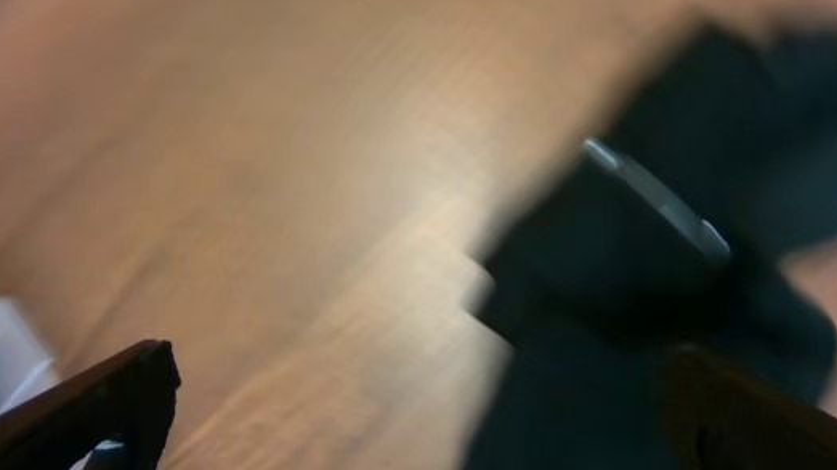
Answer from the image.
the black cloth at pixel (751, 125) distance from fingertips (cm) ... 29
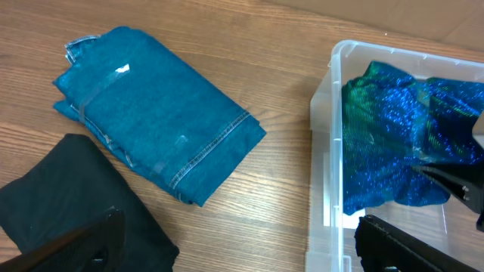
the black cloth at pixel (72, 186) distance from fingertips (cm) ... 33
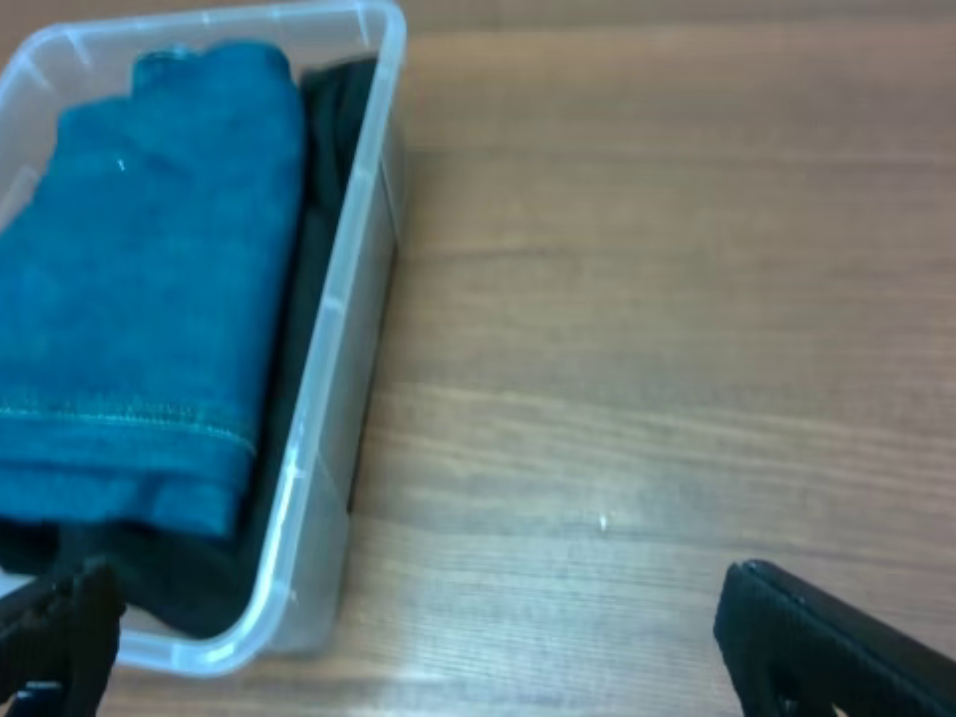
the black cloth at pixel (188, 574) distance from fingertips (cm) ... 23
